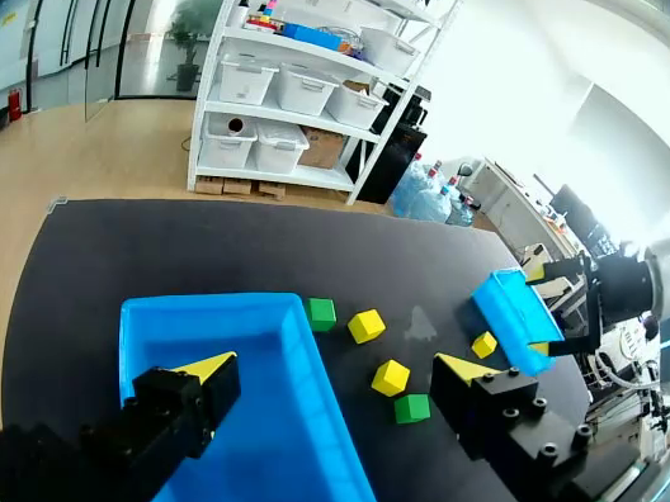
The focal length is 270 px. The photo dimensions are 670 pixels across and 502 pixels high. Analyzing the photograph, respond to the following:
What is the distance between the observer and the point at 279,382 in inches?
9.83

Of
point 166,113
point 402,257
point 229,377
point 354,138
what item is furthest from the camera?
point 166,113

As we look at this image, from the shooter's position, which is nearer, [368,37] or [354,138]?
[368,37]

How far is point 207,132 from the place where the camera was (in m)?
1.19

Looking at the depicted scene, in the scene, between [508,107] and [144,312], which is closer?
[144,312]

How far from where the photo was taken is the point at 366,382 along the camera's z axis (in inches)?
11.41

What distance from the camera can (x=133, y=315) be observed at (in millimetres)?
179

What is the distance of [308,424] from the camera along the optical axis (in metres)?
0.22

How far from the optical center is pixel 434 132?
2383 millimetres

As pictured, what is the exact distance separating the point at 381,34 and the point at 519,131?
98.25 inches

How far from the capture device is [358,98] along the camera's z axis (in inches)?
51.28

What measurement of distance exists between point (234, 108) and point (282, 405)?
4.339ft

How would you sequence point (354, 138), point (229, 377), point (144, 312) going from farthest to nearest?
point (354, 138) → point (144, 312) → point (229, 377)

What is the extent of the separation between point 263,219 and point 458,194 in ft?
6.17

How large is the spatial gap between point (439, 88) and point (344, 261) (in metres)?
2.46

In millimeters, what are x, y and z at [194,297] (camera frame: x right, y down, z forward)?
(-122, 40, 208)

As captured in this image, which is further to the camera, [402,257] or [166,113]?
[166,113]

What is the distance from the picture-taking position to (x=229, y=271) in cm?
32.1

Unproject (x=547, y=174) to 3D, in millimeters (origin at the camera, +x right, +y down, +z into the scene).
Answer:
(2803, -1046, 2600)

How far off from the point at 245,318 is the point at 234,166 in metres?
1.38

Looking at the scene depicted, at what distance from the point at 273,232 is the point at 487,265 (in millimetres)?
563

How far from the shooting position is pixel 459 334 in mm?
409

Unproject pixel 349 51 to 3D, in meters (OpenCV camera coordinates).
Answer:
(0.081, -1.116, 1.184)
